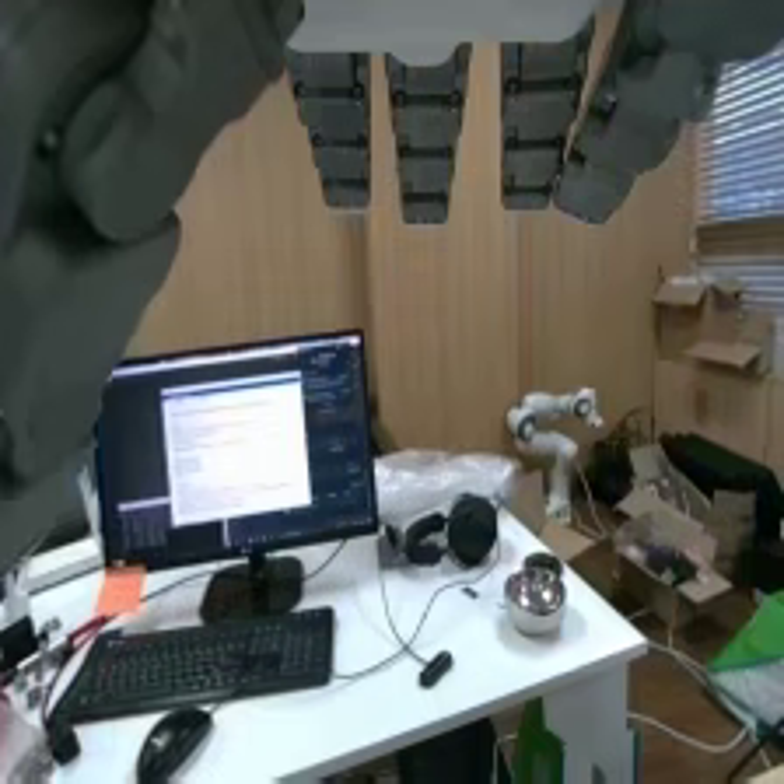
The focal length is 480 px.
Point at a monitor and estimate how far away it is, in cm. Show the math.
Location: (250, 453)
Endpoints: (98, 492), (374, 467)
Apparent size = sqrt((374 - 98)^2 + (492 - 467)^2) = 277 px
Physical size ≈ 55.2 cm
Depth = focal length * physical size / apparent size = 480 * 55.2 / 277 = 95.7 cm
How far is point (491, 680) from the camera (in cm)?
76.6
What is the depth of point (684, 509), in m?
2.41
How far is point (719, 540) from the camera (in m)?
2.14
